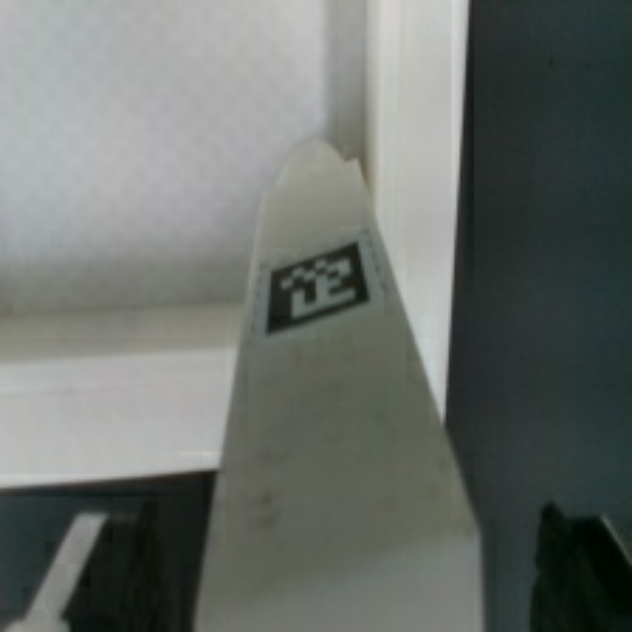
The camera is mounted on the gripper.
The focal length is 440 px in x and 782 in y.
Depth to the spot at (605, 94), please. Use millimeters.
=> 174 mm
Give the depth of the spot at (7, 469) relative to the camera. Use millimeters.
=> 159 mm
Depth to the spot at (464, 153), please. Use millimeters.
=> 175 mm
For the log: distance between the spot at (464, 153) and the spot at (134, 452) in millimeters?
=> 139 mm
From the spot at (100, 404), how far is the spot at (605, 94) in millimeters?
=> 200 mm
Estimate how far from the lens the spot at (134, 452) is. Use millimeters.
=> 161 mm
